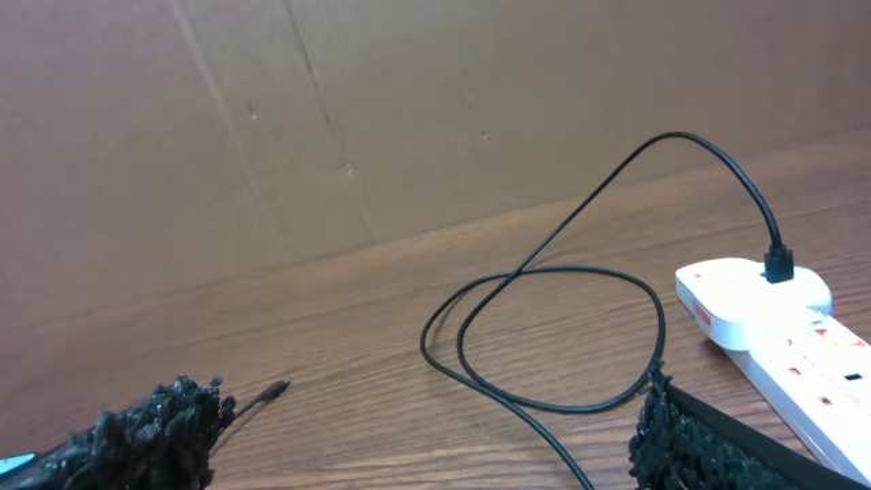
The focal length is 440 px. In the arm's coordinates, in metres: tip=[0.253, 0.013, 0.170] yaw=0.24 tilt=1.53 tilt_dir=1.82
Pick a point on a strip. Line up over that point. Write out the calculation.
Strip: pixel (824, 387)
Spot straight below the gripper: below the image
Gap right in the image: about 0.178 m
Gap up in the image: about 0.113 m
Image right, in the arm's axes = (cos(yaw), sin(yaw)) = (cos(0.24), sin(0.24)) = (0.971, 0.238)
Image up, in the arm's axes = (-sin(yaw), cos(yaw)) = (-0.238, 0.971)
Move = gap right * image right + gap up * image up = 0.178 * (0.971, 0.238) + 0.113 * (-0.238, 0.971) = (0.146, 0.152) m
Goal = tip + move = (0.253, 0.013) + (0.146, 0.152) = (0.399, 0.165) m
Distance to move = sqrt(0.146^2 + 0.152^2) = 0.211 m
Already lined up (within 0.02 m)? 0.211 >= 0.02, so no
